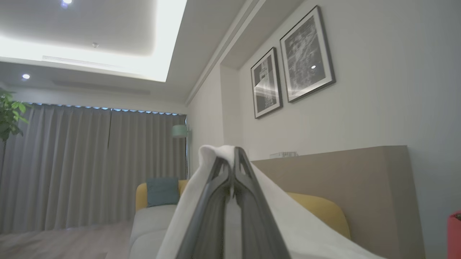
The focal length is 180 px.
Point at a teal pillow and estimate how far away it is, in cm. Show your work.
Location: (162, 186)
Edges: (147, 192), (178, 191)
Span in pixels = sqrt((178 - 147)**2 + (192 - 191)**2) = 31 px
Actual span ~ 43.7 cm
Distance = focal length * actual span / span in pixels = 180 * 43.7 / 31 = 253.7 cm
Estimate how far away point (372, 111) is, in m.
0.993
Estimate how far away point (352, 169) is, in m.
0.806
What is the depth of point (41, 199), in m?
2.638
